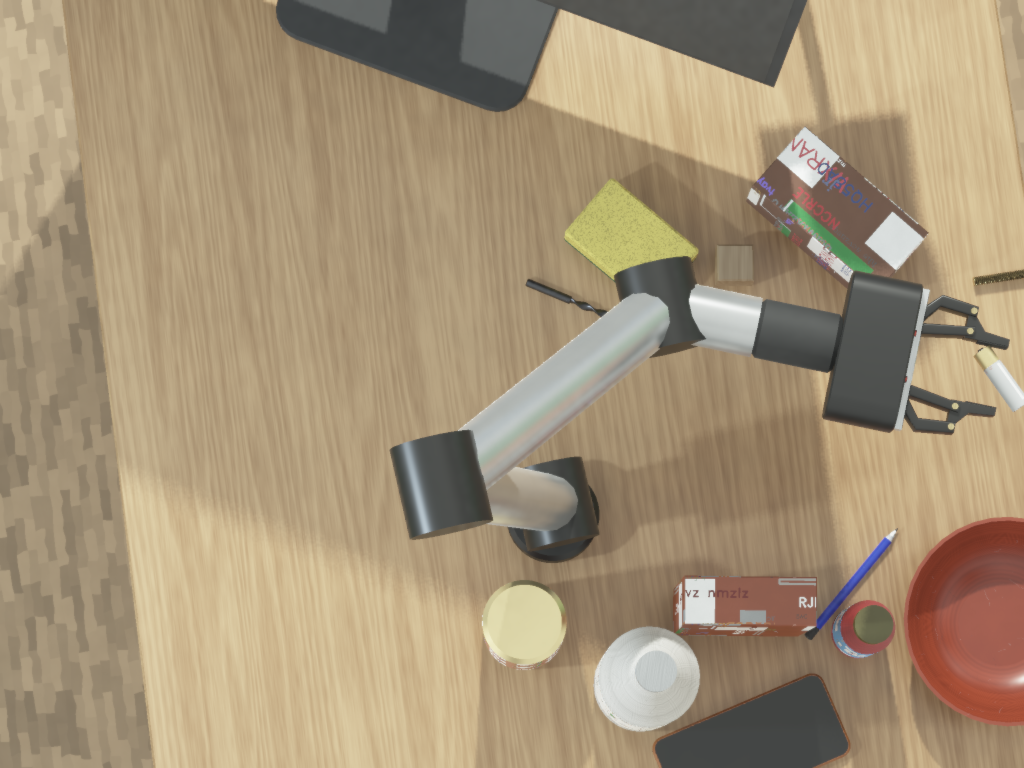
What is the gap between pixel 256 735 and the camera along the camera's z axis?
112.70 inches

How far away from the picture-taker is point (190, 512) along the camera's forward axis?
288.4cm

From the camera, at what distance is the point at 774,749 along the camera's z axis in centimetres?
285.4

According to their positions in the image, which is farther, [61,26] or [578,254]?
[61,26]

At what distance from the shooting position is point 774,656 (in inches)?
113.04

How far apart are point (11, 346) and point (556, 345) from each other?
43.08 inches

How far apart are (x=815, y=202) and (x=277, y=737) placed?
0.61m

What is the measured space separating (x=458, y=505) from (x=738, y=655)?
586 mm

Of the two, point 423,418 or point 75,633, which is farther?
point 75,633

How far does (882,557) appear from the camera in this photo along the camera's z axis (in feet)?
9.45

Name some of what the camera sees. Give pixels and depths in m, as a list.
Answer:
- bottle (646, 679): 2.569 m
- phone (762, 732): 2.856 m

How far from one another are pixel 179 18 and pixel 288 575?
472 millimetres

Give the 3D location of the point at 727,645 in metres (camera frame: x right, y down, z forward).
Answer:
(0.175, 0.213, 2.872)

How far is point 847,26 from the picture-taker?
9.621ft

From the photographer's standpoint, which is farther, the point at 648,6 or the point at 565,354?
the point at 648,6

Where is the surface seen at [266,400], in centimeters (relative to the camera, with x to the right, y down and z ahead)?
(-20.1, 1.4, 289.5)

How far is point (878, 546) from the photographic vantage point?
2.88 meters

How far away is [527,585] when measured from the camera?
2.75 metres
